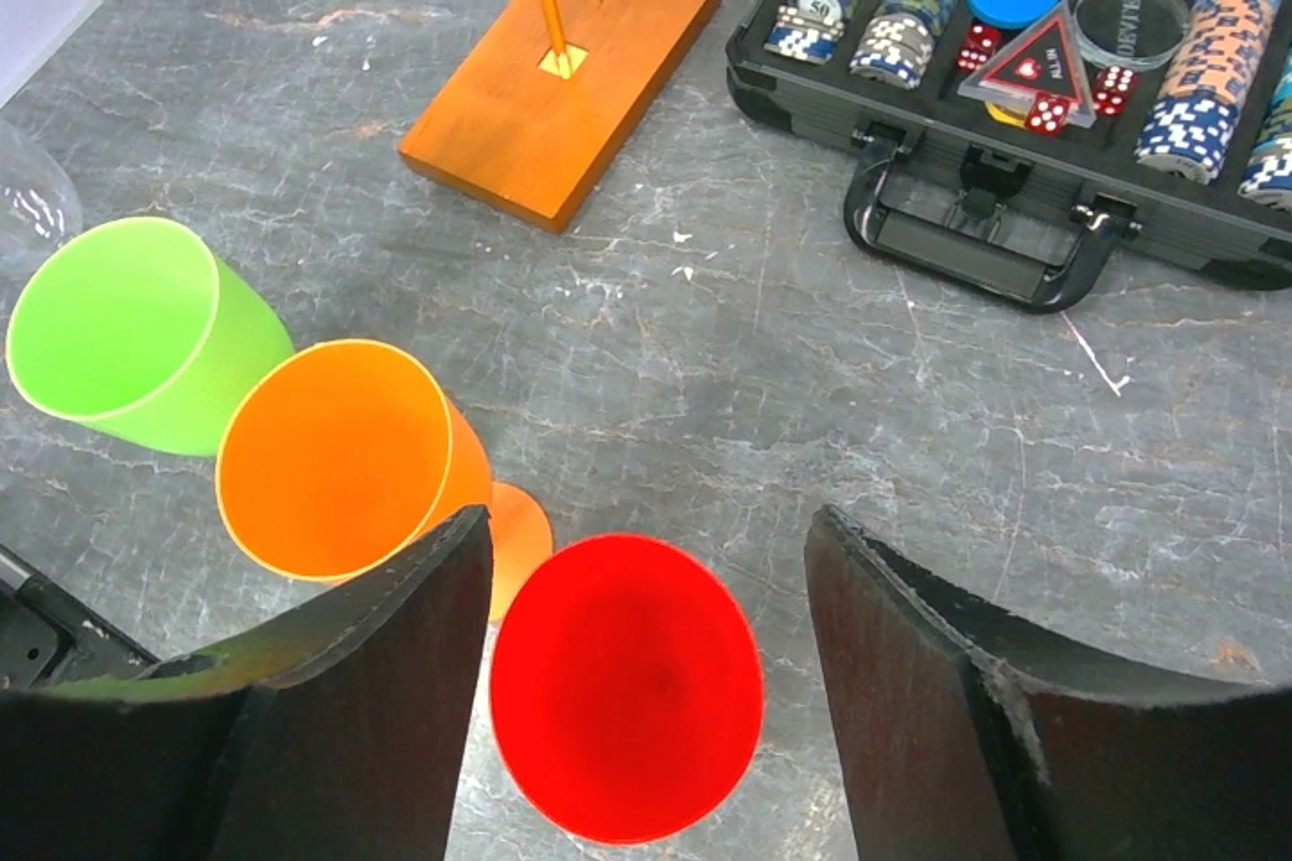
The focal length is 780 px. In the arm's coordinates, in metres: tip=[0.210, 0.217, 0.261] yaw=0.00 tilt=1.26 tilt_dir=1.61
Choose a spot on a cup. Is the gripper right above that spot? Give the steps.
Cup: at (144, 339)
Spot straight below the gripper: (686, 601)
Error right in the image ≈ -0.232 m
Error up in the image ≈ 0.116 m
Image right, in the arm's axes = (cos(yaw), sin(yaw)) = (cos(0.00), sin(0.00)) = (1.000, 0.000)
Image up, in the arm's axes = (-sin(yaw), cos(yaw)) = (0.000, 1.000)
Move = error right × image right + error up × image up = -0.232 × (1.000, 0.000) + 0.116 × (0.000, 1.000) = (-0.232, 0.116) m
Goal = tip + move = (0.210, 0.217) + (-0.232, 0.116) = (-0.022, 0.333) m
Distance to move = √((-0.232)² + 0.116²) = 0.259 m
Lined up (within 0.02 m)? 0.259 ≥ 0.02, so no
